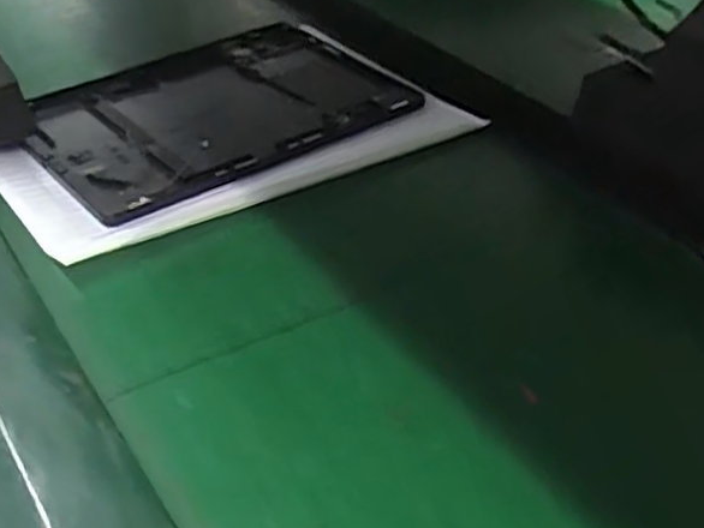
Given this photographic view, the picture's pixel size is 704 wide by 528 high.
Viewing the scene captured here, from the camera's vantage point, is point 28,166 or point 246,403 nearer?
point 246,403

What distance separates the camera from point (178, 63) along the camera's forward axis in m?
0.586

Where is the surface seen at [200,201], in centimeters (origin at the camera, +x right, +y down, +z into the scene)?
(-8.4, -3.5, 45.6)

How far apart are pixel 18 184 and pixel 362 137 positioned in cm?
20.8

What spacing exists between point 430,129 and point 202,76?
0.542 ft

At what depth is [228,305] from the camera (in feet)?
1.303

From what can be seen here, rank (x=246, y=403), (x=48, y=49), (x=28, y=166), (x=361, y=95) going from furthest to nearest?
(x=48, y=49) → (x=361, y=95) → (x=28, y=166) → (x=246, y=403)

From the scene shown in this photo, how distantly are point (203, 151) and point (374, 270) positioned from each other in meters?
0.126

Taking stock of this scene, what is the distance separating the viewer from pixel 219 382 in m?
0.351

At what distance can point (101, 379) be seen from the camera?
340 millimetres

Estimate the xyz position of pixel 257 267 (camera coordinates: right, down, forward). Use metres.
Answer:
(-0.049, 0.002, 0.425)

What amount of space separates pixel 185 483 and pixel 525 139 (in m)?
0.311

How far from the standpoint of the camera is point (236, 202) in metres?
0.457

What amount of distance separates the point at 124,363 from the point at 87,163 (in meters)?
0.179

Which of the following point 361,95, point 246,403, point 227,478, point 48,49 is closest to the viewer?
point 227,478

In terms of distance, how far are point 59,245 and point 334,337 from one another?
0.556 feet

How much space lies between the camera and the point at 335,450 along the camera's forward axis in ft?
1.041

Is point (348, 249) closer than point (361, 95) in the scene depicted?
Yes

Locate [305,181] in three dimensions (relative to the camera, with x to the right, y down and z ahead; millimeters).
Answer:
(-28, -47, 484)

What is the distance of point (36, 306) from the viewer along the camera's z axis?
370mm

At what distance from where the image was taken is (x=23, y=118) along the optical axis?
485 mm

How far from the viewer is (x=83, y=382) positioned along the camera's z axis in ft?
1.100

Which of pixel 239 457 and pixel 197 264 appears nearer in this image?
pixel 239 457
